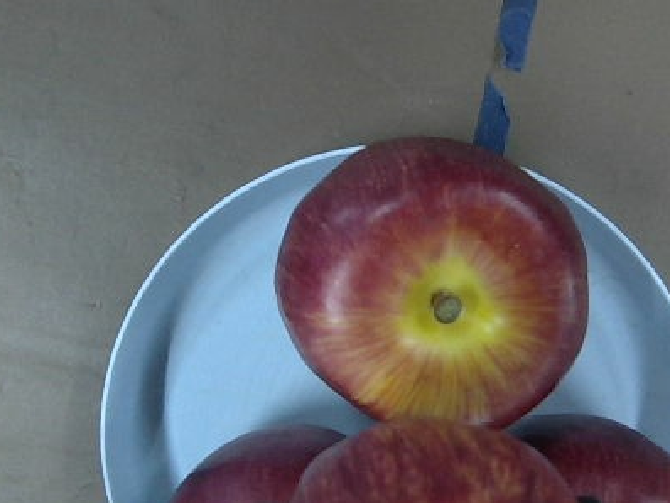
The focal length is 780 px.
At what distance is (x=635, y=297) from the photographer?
0.765ft

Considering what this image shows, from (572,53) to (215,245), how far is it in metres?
0.125

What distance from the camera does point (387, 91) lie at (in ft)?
0.803

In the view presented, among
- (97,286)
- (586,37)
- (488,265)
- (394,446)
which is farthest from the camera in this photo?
(97,286)

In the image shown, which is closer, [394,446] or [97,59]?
[394,446]

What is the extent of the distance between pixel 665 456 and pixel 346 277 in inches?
4.02

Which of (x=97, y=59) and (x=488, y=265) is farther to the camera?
(x=97, y=59)

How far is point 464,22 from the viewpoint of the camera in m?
0.241

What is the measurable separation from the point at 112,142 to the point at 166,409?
0.288ft

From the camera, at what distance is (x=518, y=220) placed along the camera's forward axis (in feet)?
0.585

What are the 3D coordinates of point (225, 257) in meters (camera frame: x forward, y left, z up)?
(0.246, 0.034, -0.002)

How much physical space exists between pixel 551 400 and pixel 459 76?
4.18 inches

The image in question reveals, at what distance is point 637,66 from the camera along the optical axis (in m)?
0.239

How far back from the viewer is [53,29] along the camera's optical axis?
9.81 inches

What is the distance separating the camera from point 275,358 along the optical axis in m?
0.250

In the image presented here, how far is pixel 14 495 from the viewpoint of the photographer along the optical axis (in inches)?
10.63

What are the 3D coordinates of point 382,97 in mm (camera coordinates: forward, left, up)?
(245, -15, 48)

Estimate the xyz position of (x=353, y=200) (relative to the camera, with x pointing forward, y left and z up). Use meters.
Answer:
(0.182, -0.004, 0.012)

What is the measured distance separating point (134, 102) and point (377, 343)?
12.3 cm

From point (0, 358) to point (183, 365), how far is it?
6.3cm

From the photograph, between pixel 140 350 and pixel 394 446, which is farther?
pixel 140 350

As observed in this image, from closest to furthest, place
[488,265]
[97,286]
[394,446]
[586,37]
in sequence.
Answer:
[394,446], [488,265], [586,37], [97,286]

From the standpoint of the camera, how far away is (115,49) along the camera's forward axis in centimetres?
24.9
